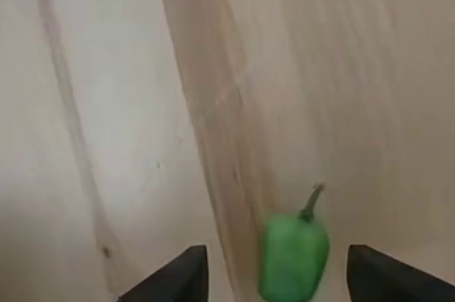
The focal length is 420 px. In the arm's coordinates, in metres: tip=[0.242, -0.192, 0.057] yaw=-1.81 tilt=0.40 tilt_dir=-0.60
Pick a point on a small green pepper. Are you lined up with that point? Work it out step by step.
Small green pepper: pixel (292, 258)
Where the gripper would land: (245, 251)
Error right in the picture ≈ 0.014 m
Error up in the picture ≈ -0.001 m
Picture right, in the arm's axes = (cos(yaw), sin(yaw)) = (cos(-1.81), sin(-1.81)) = (-0.237, -0.972)
Picture up, in the arm's axes = (-sin(yaw), cos(yaw)) = (0.972, -0.237)
Move = error right × picture right + error up × picture up = 0.014 × (-0.237, -0.972) + (-0.001) × (0.972, -0.237) = (-0.004, -0.013) m
Goal = tip + move = (0.242, -0.192) + (-0.004, -0.013) = (0.238, -0.205) m
Length of the move = √((-0.004)² + (-0.013)²) = 0.014 m
Lined up (within 0.02 m)? 0.014 < 0.02, so yes
